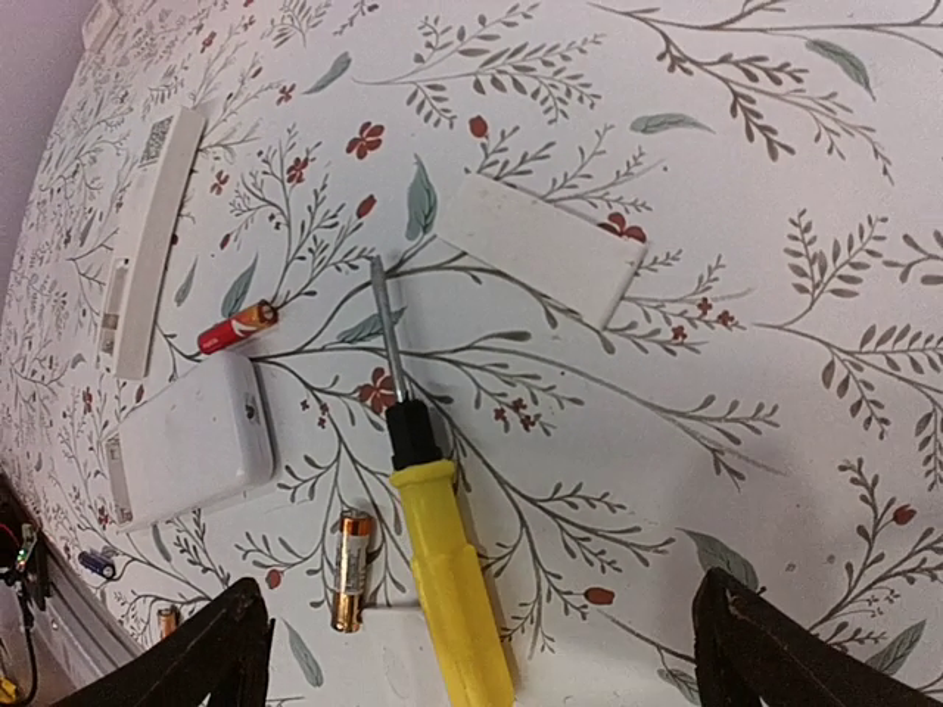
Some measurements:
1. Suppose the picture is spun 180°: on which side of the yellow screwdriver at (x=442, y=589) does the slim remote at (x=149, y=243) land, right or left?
Right.
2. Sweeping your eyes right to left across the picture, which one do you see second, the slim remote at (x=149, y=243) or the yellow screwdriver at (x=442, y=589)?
The slim remote.
